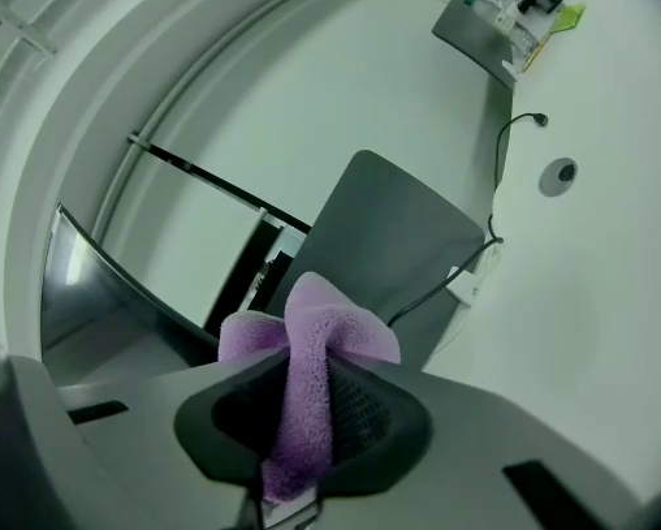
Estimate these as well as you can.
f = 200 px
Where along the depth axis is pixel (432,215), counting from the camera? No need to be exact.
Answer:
approximately 10 inches
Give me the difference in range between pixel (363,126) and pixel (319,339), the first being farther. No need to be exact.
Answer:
approximately 16 inches
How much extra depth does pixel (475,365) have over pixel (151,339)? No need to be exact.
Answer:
approximately 4 inches
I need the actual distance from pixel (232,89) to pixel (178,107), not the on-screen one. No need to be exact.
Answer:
approximately 9 inches
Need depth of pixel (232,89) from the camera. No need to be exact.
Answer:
approximately 19 inches
